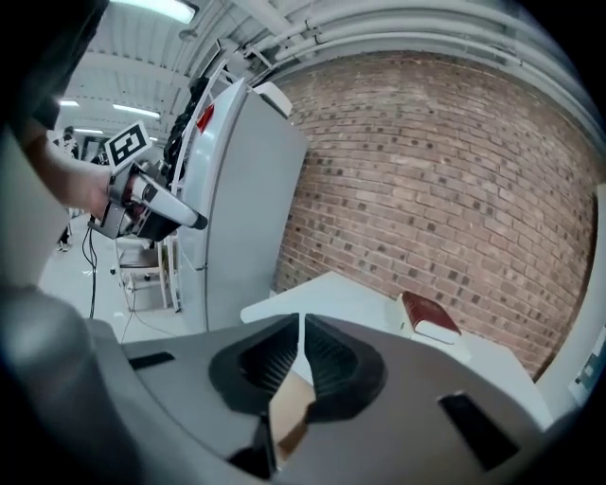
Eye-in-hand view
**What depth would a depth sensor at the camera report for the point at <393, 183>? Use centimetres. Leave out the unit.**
63.4

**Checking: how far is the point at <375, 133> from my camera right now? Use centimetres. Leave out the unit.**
65.4

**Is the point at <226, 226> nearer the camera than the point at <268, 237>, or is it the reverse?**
point at <226, 226>

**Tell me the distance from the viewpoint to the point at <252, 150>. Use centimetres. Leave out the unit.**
56.4

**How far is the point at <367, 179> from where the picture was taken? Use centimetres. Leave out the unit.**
70.6

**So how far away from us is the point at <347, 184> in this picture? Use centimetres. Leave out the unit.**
77.0

